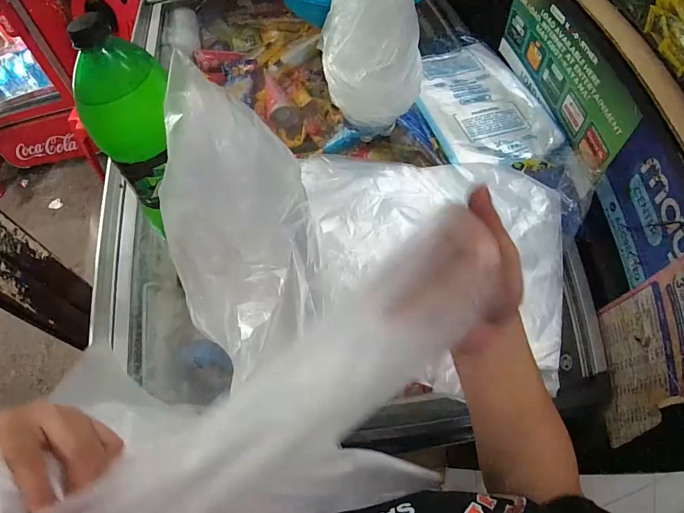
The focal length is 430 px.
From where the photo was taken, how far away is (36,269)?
45.4cm

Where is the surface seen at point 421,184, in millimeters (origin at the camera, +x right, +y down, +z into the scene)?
(110, -96, 568)

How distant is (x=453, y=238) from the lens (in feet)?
0.568

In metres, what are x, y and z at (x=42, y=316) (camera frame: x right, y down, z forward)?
(-0.393, 0.077, 0.461)

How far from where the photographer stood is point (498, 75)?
62.6 cm

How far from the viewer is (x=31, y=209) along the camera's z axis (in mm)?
1474

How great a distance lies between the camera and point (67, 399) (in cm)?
22.9

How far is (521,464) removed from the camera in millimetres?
250

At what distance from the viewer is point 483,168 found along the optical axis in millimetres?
540

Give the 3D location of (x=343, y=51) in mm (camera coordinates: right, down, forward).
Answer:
(13, -211, 407)

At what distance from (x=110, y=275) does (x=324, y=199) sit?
296 mm

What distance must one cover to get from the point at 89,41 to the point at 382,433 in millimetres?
1318

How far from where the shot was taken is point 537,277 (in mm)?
491

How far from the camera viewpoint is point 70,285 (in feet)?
1.751
